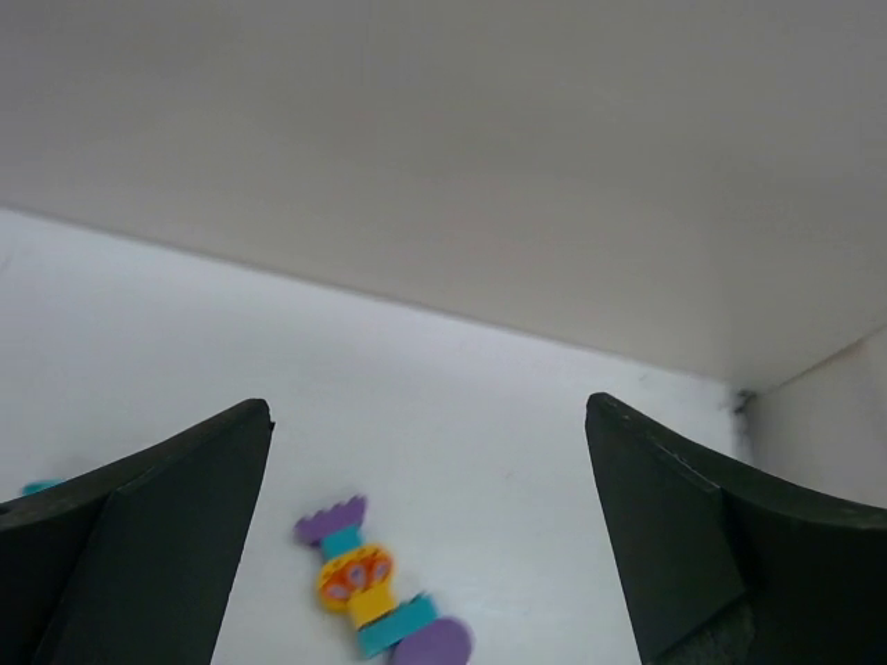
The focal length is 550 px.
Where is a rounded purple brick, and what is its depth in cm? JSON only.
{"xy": [441, 643], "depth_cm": 41.8}
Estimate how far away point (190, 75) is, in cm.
41.2
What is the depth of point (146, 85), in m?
0.424
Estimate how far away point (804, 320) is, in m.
0.547
